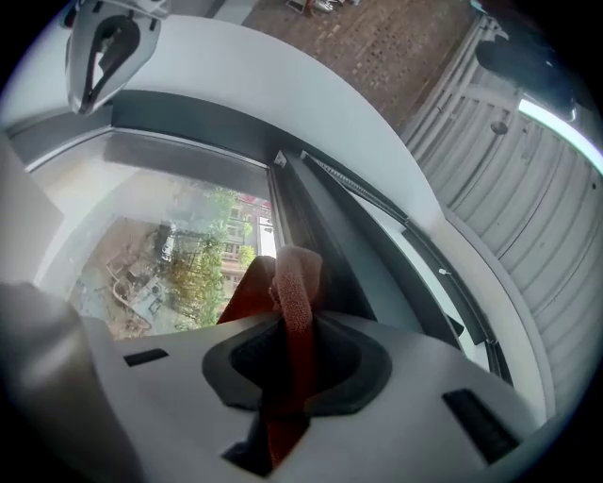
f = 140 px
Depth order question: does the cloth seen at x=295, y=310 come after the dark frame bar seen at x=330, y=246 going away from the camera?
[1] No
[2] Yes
1
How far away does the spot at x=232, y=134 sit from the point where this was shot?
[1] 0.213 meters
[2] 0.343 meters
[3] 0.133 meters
2
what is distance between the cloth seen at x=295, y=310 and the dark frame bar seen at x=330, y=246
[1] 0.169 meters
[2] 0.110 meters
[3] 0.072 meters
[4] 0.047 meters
3
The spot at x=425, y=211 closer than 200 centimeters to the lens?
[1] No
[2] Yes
2
